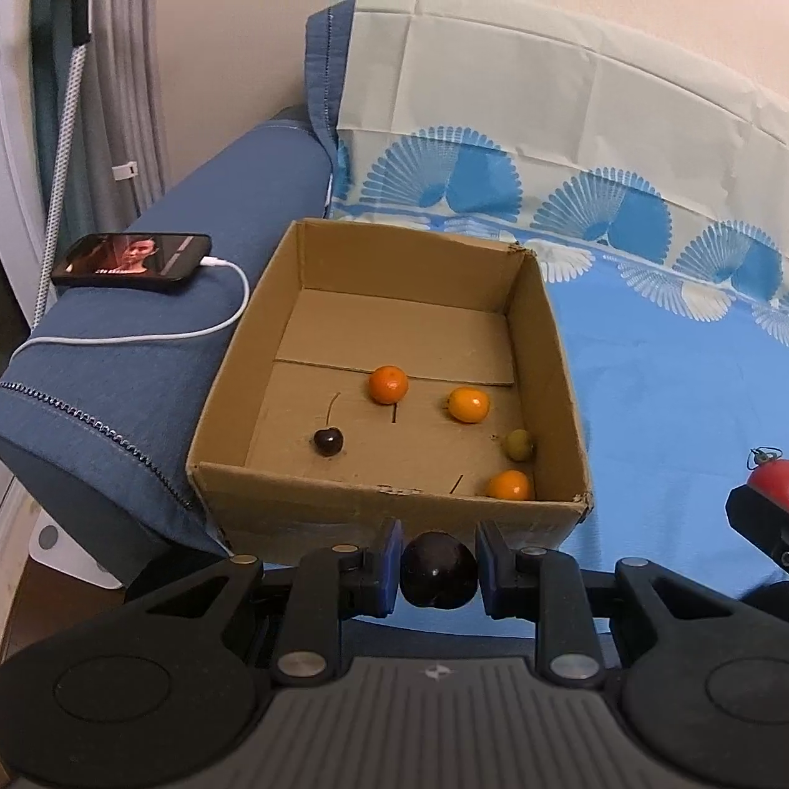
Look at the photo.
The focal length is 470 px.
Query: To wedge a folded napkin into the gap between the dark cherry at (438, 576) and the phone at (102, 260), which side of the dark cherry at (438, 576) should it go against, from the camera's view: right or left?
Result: Left.
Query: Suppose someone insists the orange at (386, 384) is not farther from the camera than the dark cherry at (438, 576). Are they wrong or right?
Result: Wrong.
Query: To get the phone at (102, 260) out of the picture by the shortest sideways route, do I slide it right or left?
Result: Left.
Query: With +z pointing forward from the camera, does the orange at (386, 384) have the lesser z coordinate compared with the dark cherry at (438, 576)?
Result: No.
